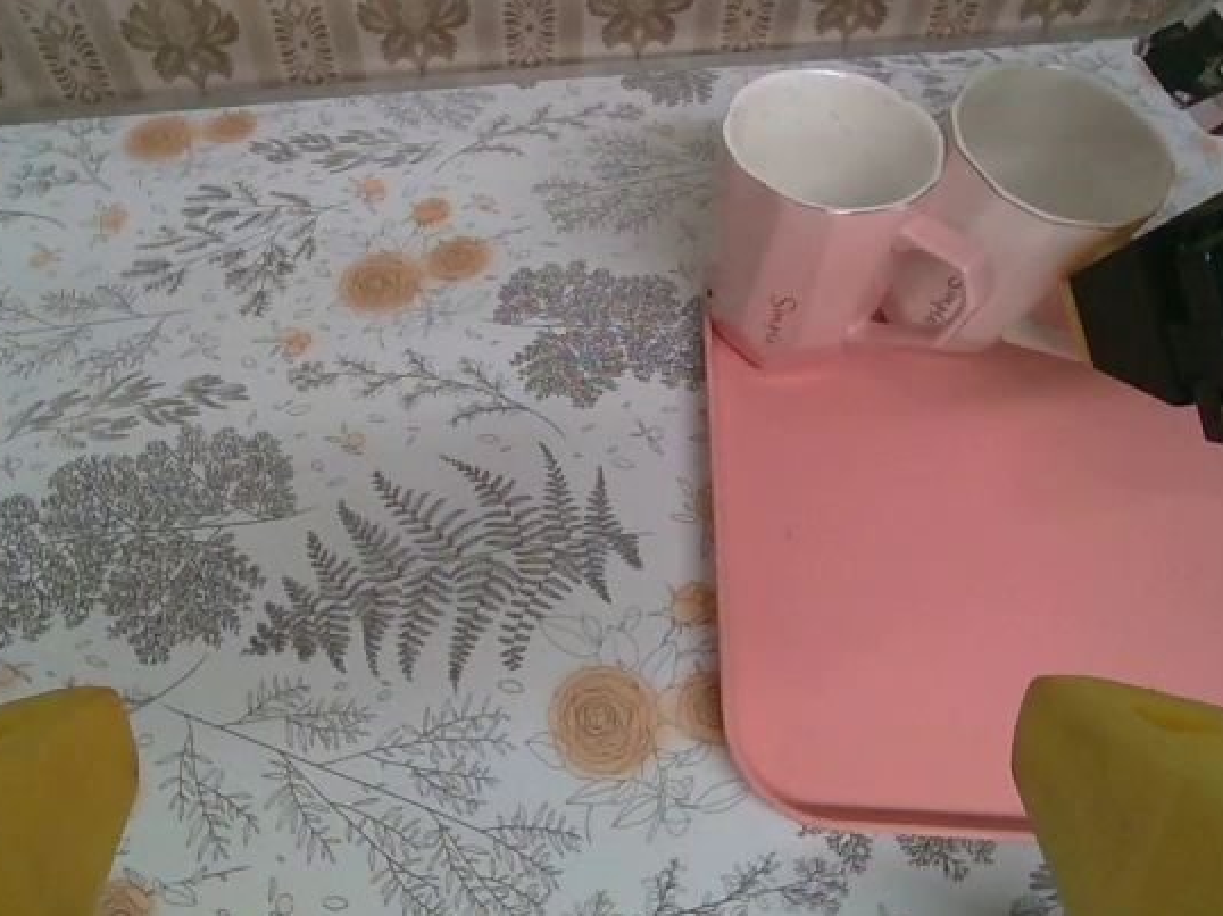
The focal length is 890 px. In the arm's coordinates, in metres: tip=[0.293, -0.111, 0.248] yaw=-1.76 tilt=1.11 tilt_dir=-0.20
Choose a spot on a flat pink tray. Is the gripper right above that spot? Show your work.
Flat pink tray: at (912, 580)
Going straight down, the gripper lands: below the image
Offset right in the image ≈ 0.141 m
Offset up in the image ≈ 0.124 m
Image right, in the arm's axes = (cos(yaw), sin(yaw)) = (cos(-1.76), sin(-1.76)) = (-0.188, -0.982)
Image up, in the arm's axes = (-sin(yaw), cos(yaw)) = (0.982, -0.188)
Move = offset right × image right + offset up × image up = 0.141 × (-0.188, -0.982) + 0.124 × (0.982, -0.188) = (0.095, -0.162) m
Goal = tip + move = (0.293, -0.111) + (0.095, -0.162) = (0.388, -0.273) m
Distance to move = √(0.095² + (-0.162)²) = 0.188 m
Lined up (within 0.02 m)? 0.188 ≥ 0.02, so no
